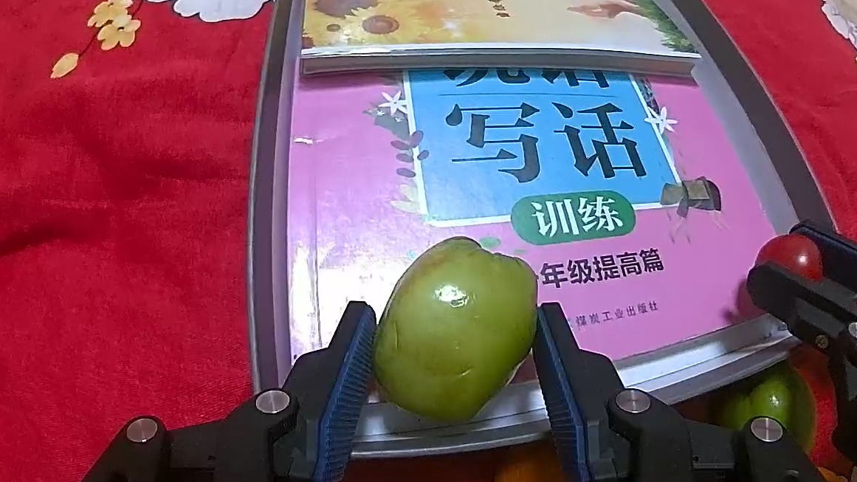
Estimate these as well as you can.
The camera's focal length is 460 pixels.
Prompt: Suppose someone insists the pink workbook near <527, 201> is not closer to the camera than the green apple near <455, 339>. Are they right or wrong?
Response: Right

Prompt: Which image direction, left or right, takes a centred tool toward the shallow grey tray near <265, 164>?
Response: Left

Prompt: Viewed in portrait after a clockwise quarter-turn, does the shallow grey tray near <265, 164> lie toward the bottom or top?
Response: Top

